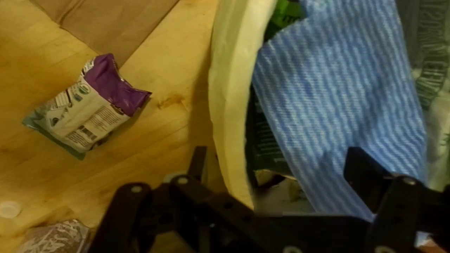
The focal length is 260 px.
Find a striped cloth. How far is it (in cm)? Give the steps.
Position in the image: (337, 88)
Edge pixels: (270, 125), (415, 91)
Size in the image = √((415 − 270)² + (125 − 91)²) = 149 px
Physical size ≈ 10.8 cm
Depth = focal length × physical size / size in the image = 260 × 10.8 / 149 = 18.8 cm
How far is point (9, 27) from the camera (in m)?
0.30
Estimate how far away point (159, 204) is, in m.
0.11
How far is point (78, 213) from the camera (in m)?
0.43
